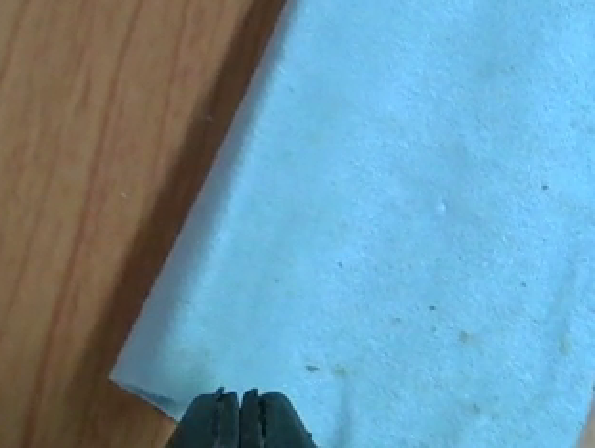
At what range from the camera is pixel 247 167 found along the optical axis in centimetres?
11.9

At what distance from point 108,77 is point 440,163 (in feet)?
0.191

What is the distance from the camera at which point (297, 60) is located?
12.5 cm

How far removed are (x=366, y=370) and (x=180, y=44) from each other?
2.43 inches

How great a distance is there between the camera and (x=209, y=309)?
0.373ft

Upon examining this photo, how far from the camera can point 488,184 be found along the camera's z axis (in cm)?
13.2

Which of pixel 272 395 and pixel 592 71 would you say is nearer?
pixel 272 395

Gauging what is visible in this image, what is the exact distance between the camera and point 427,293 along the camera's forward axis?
12.8 centimetres

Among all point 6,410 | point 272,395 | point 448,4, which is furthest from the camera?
point 448,4

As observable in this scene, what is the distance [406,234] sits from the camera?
0.128 m

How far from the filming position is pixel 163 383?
0.112m

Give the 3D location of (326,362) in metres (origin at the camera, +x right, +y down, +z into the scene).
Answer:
(0.004, 0.022, 0.122)

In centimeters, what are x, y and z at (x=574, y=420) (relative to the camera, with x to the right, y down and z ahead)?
(4.6, 3.2, 13.2)

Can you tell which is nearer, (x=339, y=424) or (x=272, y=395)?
(x=272, y=395)

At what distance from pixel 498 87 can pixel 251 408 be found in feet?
0.250

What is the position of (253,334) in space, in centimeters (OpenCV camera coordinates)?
(-0.7, 1.7, 11.6)

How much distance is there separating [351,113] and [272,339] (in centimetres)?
4.0

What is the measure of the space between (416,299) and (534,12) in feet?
0.187

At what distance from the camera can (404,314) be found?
0.126 m

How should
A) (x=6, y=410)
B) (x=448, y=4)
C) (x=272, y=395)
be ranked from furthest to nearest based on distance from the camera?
(x=448, y=4) → (x=6, y=410) → (x=272, y=395)

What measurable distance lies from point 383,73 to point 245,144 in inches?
1.10

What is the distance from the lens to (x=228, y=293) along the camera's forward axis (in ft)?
0.378
